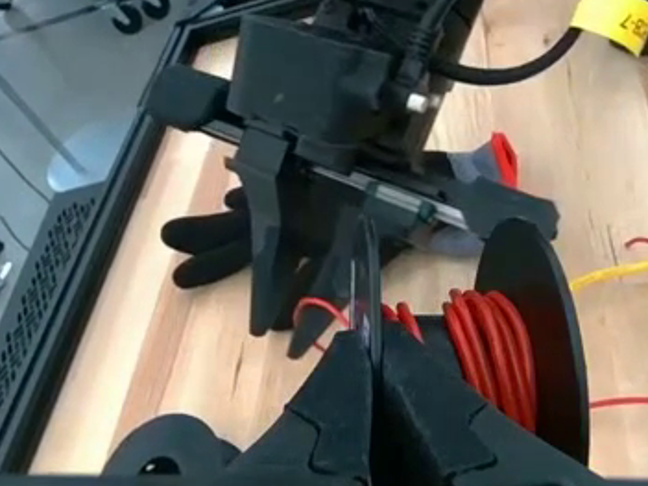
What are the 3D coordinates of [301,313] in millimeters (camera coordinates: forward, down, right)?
(257, 30, -10)

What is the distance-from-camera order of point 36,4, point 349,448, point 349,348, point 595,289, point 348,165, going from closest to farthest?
point 349,448 < point 349,348 < point 348,165 < point 595,289 < point 36,4

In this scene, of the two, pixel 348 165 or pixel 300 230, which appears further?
pixel 300 230

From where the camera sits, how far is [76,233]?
78.8 cm

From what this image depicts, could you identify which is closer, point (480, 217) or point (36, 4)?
point (480, 217)

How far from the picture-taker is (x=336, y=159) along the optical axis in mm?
233

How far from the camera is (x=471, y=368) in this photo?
0.12 metres

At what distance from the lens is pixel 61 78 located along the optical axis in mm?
2452

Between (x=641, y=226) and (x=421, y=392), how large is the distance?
27.3cm

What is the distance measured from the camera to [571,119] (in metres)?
0.36

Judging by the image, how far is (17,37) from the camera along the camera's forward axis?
293.9 centimetres

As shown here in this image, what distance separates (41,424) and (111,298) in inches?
3.64

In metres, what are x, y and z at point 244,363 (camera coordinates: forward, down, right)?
(0.337, 0.068, -0.045)

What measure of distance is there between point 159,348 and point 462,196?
8.69 inches

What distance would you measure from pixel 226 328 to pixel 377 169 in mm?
158

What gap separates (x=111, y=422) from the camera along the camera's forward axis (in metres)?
0.34

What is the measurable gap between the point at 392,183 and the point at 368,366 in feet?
0.55

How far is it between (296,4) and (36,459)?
41.9cm

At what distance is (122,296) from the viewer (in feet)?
1.33

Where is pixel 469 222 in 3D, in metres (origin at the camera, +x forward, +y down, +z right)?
(0.225, -0.008, 0.055)

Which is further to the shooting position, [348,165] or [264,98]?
[348,165]

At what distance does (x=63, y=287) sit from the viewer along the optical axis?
1.332 feet

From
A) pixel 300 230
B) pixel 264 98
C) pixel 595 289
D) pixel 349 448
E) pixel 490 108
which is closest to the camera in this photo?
pixel 349 448
